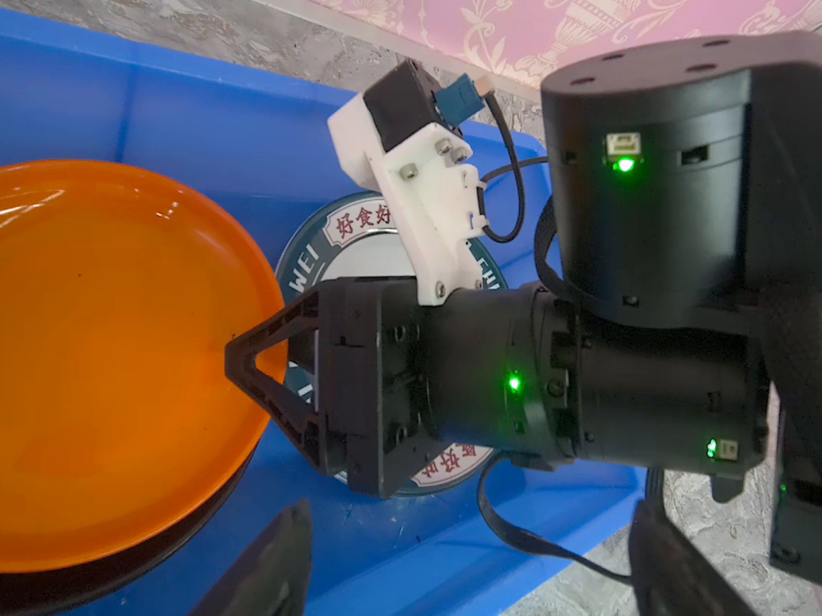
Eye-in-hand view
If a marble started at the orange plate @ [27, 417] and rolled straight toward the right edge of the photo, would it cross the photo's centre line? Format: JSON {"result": "yes"}
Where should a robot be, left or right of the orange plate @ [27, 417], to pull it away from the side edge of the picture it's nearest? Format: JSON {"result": "right"}
